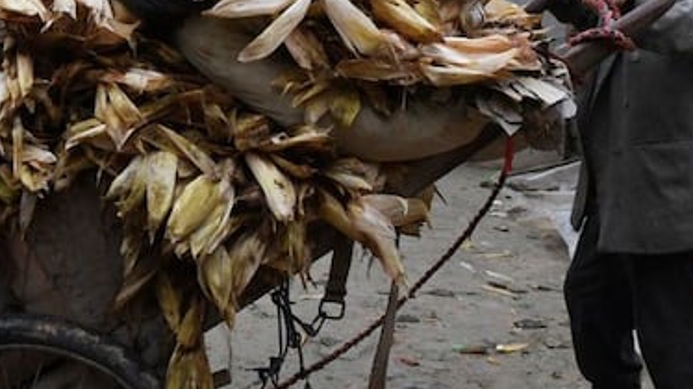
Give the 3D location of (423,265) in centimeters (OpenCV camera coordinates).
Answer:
(43, 40, 686)

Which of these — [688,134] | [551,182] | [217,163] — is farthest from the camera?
[551,182]

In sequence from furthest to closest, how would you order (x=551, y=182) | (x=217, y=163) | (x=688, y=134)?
(x=551, y=182), (x=688, y=134), (x=217, y=163)

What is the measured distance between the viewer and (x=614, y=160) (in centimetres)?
354

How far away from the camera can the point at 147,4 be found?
271 centimetres

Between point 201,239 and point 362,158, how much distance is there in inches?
18.1

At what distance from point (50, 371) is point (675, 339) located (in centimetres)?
174

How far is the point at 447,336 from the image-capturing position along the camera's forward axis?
5.67 m

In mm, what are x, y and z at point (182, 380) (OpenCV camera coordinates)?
(-366, 416, 2695)

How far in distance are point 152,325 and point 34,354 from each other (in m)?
0.29

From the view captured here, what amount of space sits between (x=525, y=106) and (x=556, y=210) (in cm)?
510

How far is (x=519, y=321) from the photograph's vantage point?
5900 millimetres

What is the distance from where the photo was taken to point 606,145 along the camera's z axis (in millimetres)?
3601

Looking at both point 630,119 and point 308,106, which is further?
point 630,119

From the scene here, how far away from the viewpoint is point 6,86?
2634 millimetres

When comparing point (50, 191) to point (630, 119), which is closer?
point (50, 191)

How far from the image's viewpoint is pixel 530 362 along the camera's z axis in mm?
5301

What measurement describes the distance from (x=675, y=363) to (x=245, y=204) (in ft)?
4.86

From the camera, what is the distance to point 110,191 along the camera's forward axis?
2.59 m

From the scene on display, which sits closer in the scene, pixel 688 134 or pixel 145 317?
pixel 145 317

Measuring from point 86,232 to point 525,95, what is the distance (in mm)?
1030

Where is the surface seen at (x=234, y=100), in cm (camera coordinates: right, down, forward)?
(-26, -21, 278)

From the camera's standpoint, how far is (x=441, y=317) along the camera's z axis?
5948 mm
